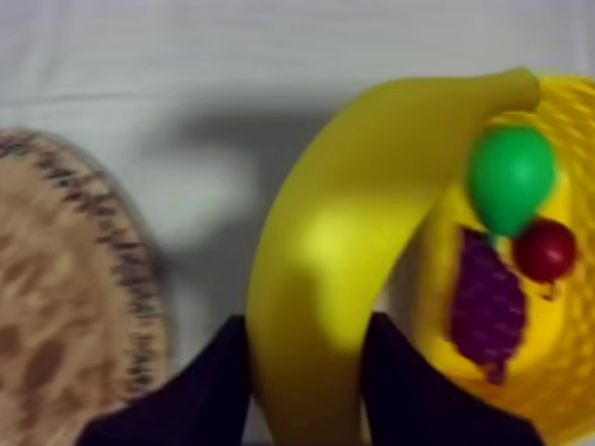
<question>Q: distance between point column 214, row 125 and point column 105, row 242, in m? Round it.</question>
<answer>About 0.11 meters, straight-line.</answer>
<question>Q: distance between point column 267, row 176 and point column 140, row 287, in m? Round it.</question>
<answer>About 0.12 meters, straight-line.</answer>
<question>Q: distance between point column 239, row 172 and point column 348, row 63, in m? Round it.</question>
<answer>About 0.11 meters, straight-line.</answer>
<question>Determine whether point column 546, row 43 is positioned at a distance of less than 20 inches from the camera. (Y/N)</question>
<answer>Y</answer>
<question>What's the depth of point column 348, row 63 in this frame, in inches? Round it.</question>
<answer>Point column 348, row 63 sits about 13 inches away.</answer>
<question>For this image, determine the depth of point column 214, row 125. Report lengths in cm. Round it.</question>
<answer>About 31 centimeters from the camera.</answer>
